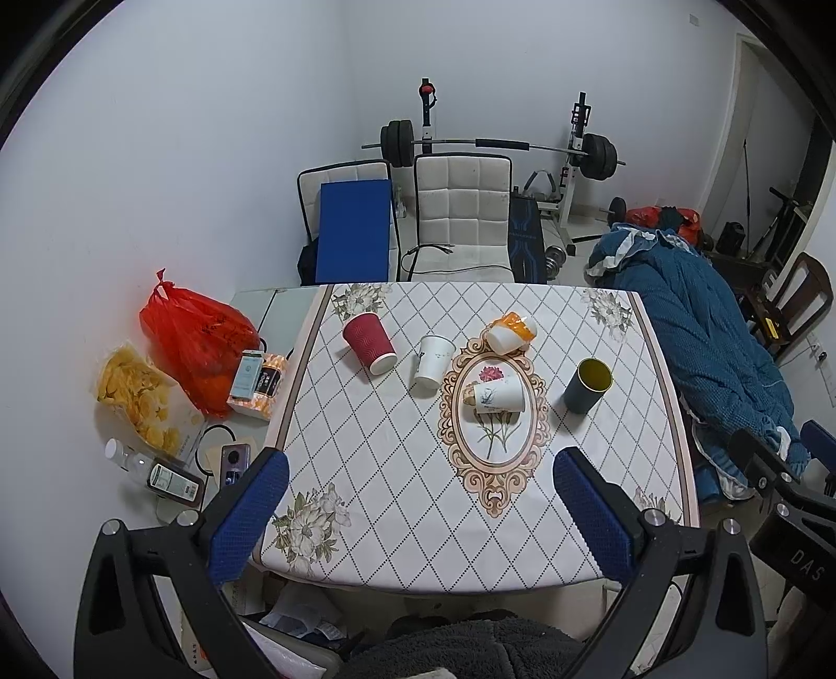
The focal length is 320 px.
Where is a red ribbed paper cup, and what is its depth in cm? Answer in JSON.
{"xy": [369, 342], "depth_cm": 62.4}
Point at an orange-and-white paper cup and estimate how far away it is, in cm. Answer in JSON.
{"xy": [512, 330], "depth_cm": 62.0}
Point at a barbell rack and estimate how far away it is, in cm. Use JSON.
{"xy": [502, 144], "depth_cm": 161.7}
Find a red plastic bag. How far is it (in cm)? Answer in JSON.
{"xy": [196, 340], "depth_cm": 55.1}
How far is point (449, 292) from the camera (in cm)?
78.4
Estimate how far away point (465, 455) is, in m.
0.550
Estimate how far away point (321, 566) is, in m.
0.440
